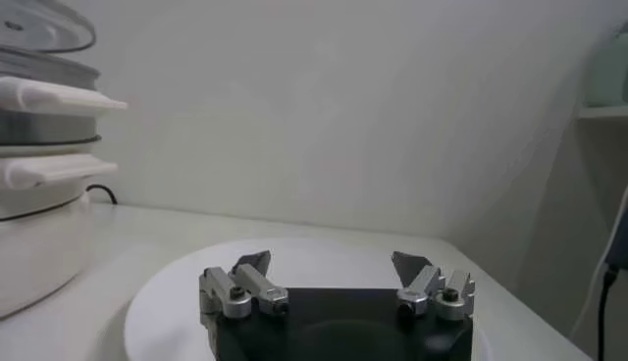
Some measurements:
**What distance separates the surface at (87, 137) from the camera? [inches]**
Roughly 12.5 inches.

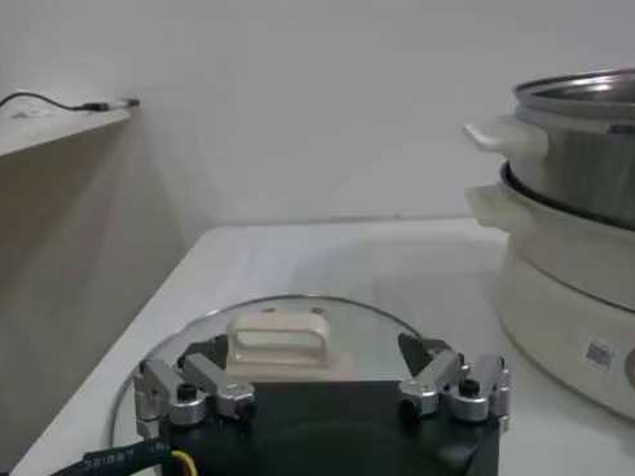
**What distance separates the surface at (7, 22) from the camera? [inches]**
Roughly 24.6 inches.

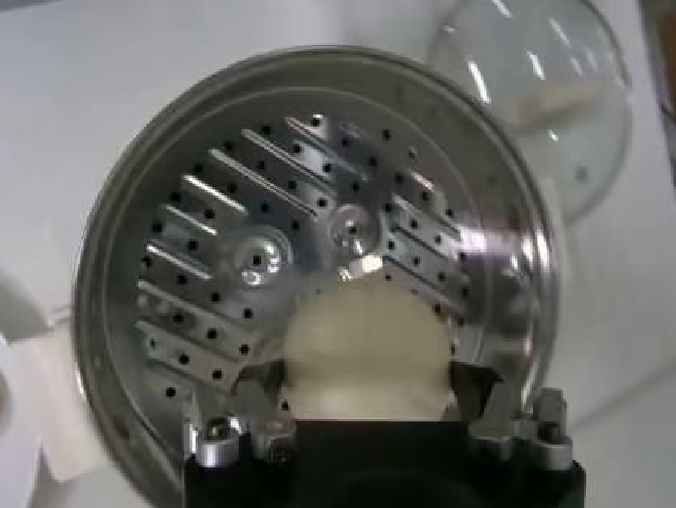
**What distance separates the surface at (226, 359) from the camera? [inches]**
Roughly 13.2 inches.

